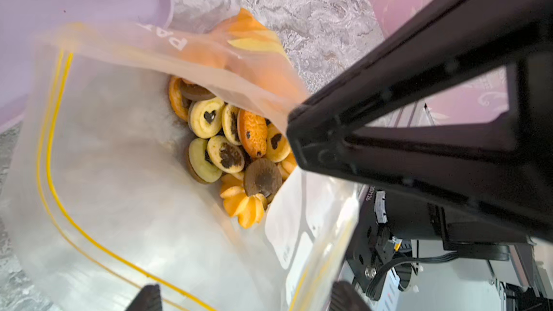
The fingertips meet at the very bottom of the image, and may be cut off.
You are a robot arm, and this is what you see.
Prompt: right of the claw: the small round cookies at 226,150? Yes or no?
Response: No.

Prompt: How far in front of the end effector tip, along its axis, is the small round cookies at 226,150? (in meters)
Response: About 0.130 meters, forward only.

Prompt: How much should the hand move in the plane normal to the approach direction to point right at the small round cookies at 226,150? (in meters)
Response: You'd move 0.015 meters left and 0.036 meters down.

